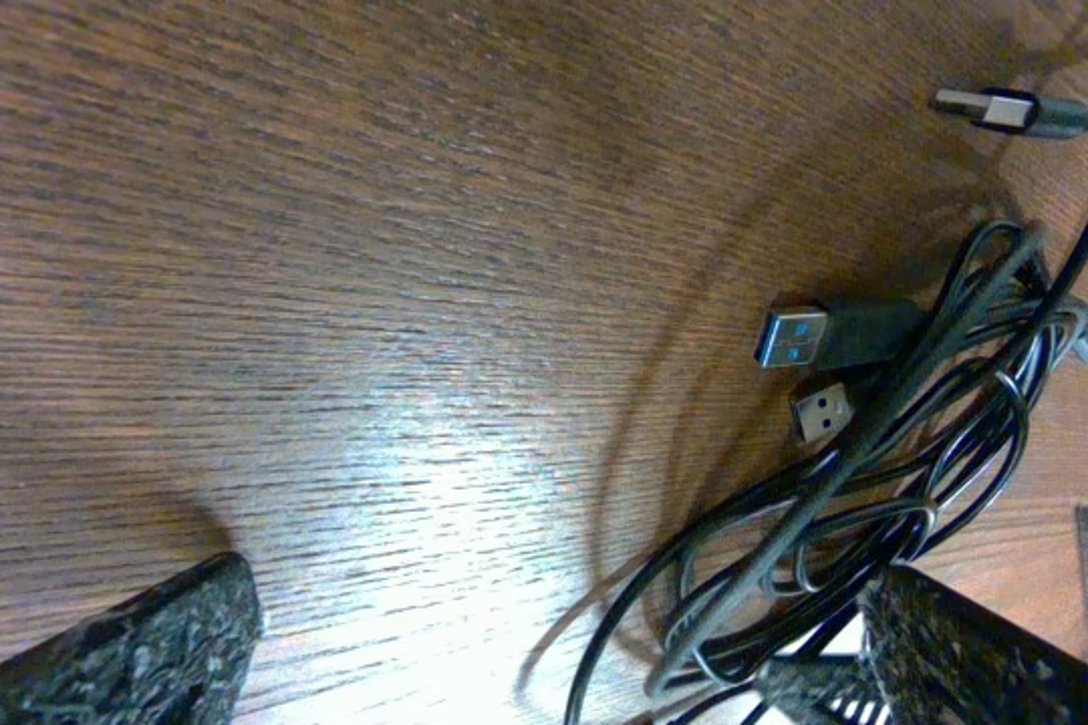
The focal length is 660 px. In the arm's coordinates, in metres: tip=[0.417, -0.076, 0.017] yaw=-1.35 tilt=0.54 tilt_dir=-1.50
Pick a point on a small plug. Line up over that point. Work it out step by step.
Small plug: at (1012, 111)
Where the gripper would land: (487, 478)
Error right in the picture ≈ 0.125 m
Error up in the picture ≈ 0.053 m
Picture right, in the arm's axes = (cos(yaw), sin(yaw)) = (cos(-1.35), sin(-1.35)) = (0.219, -0.976)
Picture up, in the arm's axes = (-sin(yaw), cos(yaw)) = (0.976, 0.219)
Move = error right · picture right + error up · picture up = 0.125 · (0.219, -0.976) + 0.053 · (0.976, 0.219) = (0.079, -0.110) m
Goal = tip + move = (0.417, -0.076) + (0.079, -0.110) = (0.496, -0.186) m
Length of the move = √(0.079² + (-0.110)²) = 0.135 m
Lined up already (within 0.02 m)? 0.135 ≥ 0.02, so no
